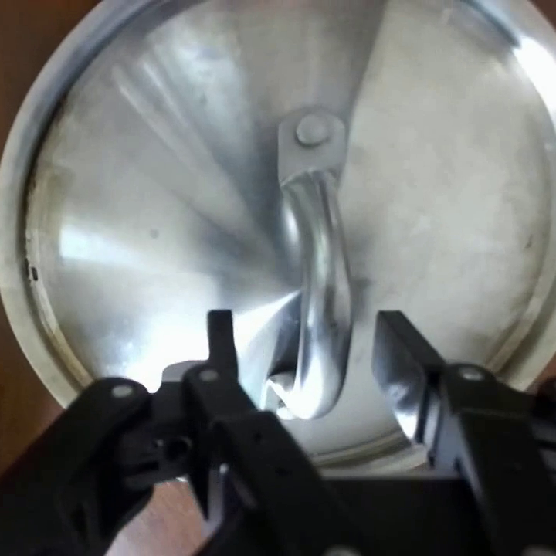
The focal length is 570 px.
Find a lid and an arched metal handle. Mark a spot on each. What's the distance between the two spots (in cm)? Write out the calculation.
Lid: pixel (322, 161), depth: about 17.2 cm
Arched metal handle: pixel (305, 387), depth: about 18.3 cm
Offset in the image plane: about 7.1 cm
Depth offset = 18.3 - 17.2 = 1.1 cm
Total distance = sqrt(offset in the image plane^2 + depth offset^2) = sqrt(7.1^2 + 1.1^2) = 7.2 cm
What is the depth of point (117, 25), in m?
0.16
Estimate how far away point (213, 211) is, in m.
0.18
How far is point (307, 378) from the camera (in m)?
0.18
